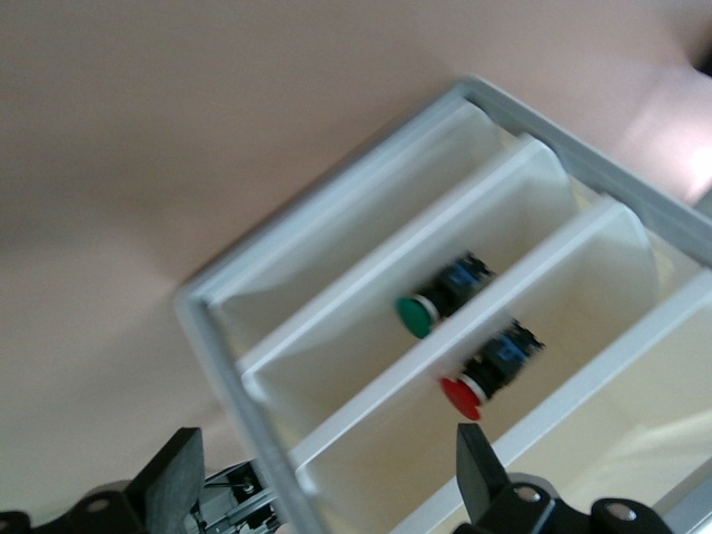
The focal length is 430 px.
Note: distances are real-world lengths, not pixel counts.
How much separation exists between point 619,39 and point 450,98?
21.6 centimetres

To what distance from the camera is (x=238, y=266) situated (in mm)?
320

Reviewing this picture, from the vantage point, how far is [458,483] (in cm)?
14.6

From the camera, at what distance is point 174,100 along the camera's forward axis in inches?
9.09

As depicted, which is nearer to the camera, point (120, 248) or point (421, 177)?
point (120, 248)

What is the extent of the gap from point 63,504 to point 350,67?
52.6 centimetres

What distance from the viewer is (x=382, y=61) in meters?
0.288

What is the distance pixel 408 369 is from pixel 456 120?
0.188 meters

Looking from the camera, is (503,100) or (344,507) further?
(503,100)

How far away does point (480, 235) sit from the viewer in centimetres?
33.4

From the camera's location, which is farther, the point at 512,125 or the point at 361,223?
the point at 361,223

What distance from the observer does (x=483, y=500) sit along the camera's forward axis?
11.6cm

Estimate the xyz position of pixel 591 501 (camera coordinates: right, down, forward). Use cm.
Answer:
(24.2, 24.0, 44.6)

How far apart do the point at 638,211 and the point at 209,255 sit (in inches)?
11.40

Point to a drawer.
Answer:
(562,300)

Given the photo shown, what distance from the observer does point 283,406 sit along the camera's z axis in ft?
0.958

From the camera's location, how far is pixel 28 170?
21.5 cm

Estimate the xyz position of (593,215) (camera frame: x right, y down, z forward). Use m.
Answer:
(0.142, -0.034, 0.261)
